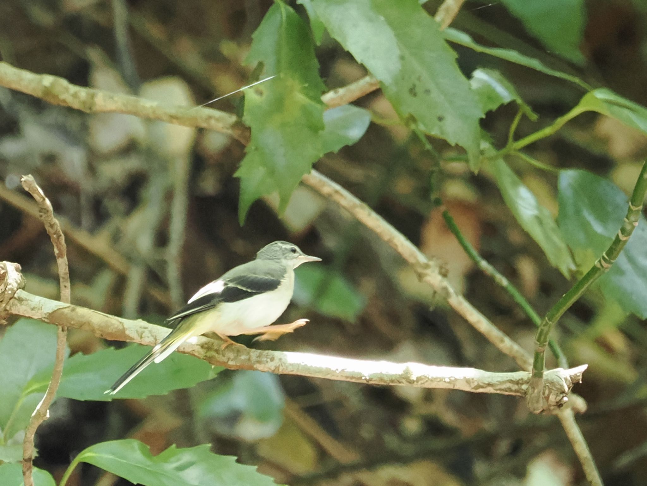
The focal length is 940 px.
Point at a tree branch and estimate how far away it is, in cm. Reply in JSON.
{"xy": [418, 264], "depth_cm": 73.2}
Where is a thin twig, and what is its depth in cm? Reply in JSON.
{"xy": [298, 360], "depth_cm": 60.9}
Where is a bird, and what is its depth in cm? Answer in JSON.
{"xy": [234, 305], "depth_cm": 62.4}
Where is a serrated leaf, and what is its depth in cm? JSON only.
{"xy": [114, 365], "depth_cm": 65.3}
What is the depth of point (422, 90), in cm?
58.0
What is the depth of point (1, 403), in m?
0.660
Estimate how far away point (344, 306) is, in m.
0.905
